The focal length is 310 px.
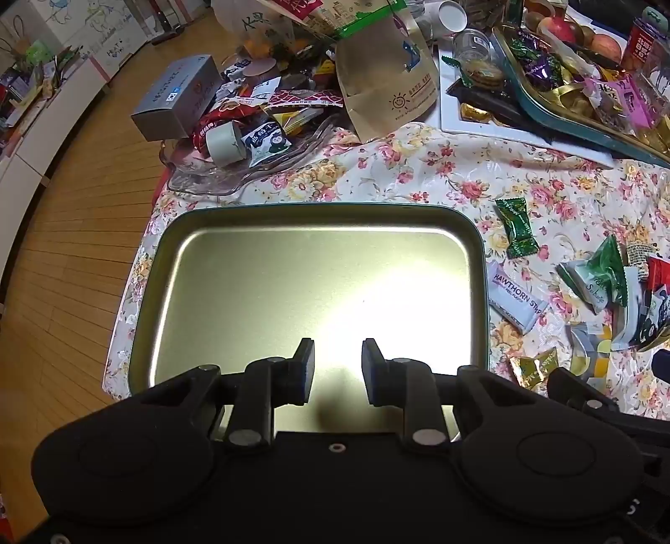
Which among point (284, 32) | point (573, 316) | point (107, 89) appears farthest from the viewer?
point (107, 89)

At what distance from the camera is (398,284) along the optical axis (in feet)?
0.86

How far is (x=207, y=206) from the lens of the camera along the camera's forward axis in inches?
12.59

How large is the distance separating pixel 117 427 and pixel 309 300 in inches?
8.70

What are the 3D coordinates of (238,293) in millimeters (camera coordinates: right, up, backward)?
(-94, -20, -285)

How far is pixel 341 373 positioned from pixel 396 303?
0.07 m

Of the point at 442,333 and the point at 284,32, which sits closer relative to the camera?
the point at 442,333

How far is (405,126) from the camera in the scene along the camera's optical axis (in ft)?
1.03

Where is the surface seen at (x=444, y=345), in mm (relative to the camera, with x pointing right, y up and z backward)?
(86, -59, -239)

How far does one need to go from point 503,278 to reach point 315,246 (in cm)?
17.1

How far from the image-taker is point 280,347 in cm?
26.0

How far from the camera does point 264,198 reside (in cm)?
30.6

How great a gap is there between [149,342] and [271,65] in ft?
1.23

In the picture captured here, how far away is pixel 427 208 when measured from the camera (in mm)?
252

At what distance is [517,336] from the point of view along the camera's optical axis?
23.2cm

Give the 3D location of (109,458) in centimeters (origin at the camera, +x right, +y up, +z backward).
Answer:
(-4.7, -3.8, -4.2)

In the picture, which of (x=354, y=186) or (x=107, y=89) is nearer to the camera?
(x=354, y=186)

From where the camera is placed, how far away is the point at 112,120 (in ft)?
3.66

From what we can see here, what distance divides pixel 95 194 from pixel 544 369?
4.437ft

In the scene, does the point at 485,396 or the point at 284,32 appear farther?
the point at 284,32

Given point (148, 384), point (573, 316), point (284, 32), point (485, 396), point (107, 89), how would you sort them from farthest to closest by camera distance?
point (107, 89) > point (284, 32) > point (148, 384) > point (573, 316) > point (485, 396)

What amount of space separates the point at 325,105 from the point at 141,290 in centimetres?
28.5

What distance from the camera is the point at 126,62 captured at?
4.797 ft
